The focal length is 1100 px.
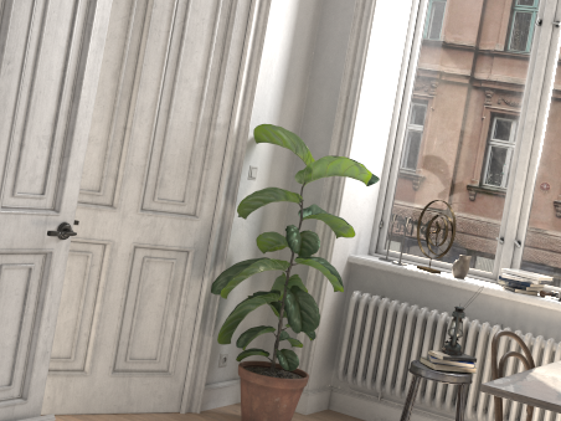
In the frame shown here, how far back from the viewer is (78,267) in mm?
5653

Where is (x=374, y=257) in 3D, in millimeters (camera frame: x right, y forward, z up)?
(576, 6746, -288)

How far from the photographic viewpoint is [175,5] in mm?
5697

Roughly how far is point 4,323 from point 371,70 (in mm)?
2675

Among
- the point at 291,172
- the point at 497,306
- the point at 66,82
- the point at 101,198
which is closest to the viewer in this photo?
the point at 66,82

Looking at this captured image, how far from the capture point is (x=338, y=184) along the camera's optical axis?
6.45 m

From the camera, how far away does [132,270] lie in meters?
5.82

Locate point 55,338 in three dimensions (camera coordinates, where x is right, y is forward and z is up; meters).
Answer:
(-1.12, 5.64, -0.64)

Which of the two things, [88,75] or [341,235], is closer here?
[88,75]

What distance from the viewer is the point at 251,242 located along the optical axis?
6378mm

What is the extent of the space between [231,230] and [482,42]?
1913mm

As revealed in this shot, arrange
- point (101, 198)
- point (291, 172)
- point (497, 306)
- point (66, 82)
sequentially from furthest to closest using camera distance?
point (291, 172) → point (497, 306) → point (101, 198) → point (66, 82)

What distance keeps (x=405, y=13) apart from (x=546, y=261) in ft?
5.72

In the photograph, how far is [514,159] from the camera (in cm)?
640

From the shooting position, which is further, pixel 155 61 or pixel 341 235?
pixel 341 235

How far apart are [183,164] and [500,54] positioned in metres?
2.04

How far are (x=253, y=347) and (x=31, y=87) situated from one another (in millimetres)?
2455

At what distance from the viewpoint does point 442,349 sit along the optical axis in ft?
19.2

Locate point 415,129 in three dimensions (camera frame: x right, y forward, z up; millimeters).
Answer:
(834, 6763, 499)

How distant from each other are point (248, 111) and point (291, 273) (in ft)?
3.61

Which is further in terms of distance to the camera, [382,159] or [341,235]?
[382,159]

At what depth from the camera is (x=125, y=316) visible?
585 centimetres

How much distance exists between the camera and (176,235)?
19.4ft
